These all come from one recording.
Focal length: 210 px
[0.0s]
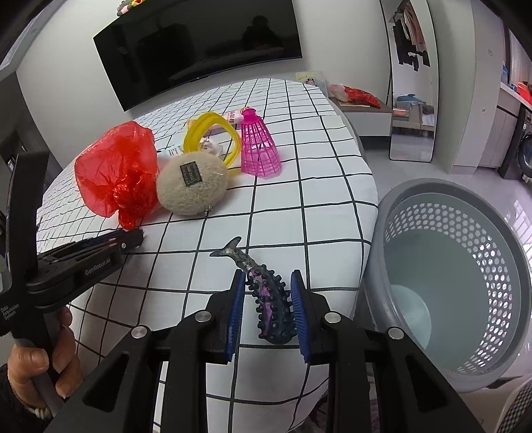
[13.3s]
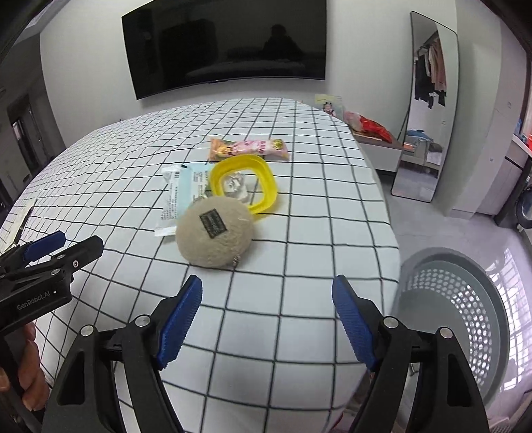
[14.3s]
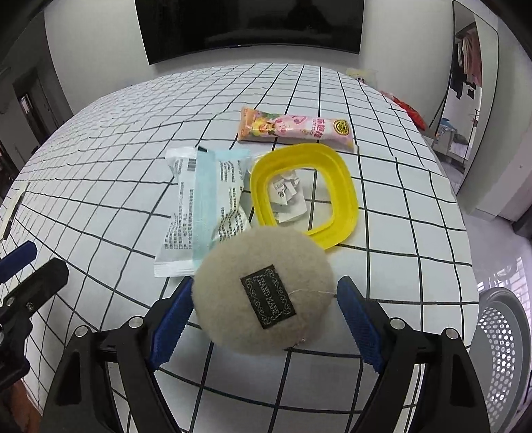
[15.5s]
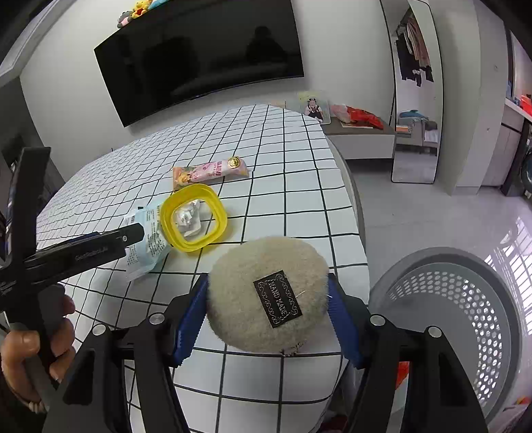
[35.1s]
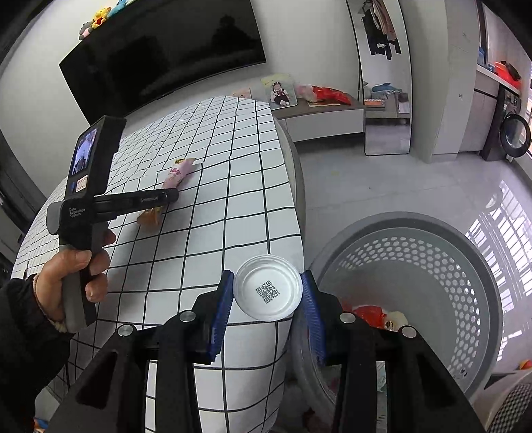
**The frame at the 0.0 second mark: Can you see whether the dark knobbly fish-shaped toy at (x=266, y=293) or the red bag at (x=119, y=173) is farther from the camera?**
The red bag.

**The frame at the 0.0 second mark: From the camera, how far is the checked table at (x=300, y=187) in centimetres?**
About 20.2 centimeters.

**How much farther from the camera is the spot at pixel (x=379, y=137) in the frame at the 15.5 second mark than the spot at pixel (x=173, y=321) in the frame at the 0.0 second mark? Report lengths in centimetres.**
98.3 centimeters.

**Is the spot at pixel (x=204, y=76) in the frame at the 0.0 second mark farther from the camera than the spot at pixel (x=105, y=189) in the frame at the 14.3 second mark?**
Yep.

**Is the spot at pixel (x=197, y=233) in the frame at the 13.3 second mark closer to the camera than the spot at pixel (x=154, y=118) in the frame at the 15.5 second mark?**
Yep.

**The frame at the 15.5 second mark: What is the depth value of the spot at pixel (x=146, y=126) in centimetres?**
About 138.4 centimeters.

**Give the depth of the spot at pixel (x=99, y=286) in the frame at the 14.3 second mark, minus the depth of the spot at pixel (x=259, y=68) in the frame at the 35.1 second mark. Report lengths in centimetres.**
-98.7 centimeters.

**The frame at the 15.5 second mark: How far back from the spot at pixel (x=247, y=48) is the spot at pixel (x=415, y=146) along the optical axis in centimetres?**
About 16.7 centimeters.

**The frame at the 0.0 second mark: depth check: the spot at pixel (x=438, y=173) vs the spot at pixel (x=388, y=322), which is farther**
The spot at pixel (x=438, y=173).

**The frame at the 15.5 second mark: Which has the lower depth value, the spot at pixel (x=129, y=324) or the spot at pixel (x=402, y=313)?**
The spot at pixel (x=129, y=324).

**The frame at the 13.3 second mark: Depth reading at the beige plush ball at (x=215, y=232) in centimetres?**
About 16.8 centimeters.

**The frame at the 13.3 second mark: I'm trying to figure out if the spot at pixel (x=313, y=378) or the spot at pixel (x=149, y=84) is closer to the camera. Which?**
The spot at pixel (x=313, y=378).

